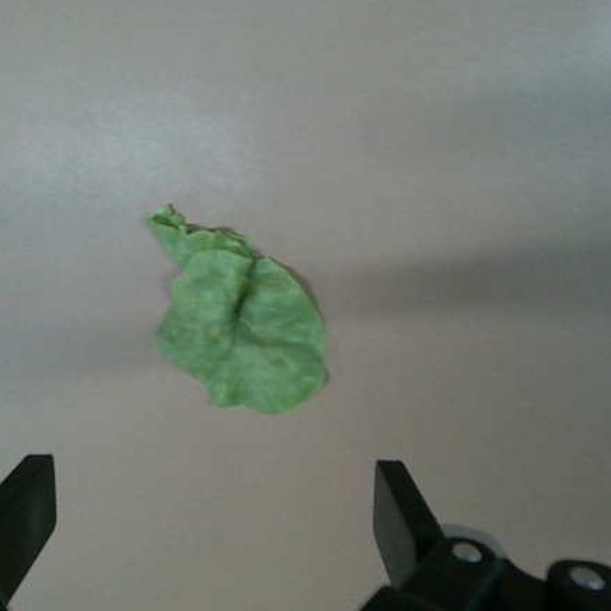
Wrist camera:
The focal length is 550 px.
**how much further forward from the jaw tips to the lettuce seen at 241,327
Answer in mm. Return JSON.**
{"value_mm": 173}

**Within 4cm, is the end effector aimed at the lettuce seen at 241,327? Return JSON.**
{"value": true}

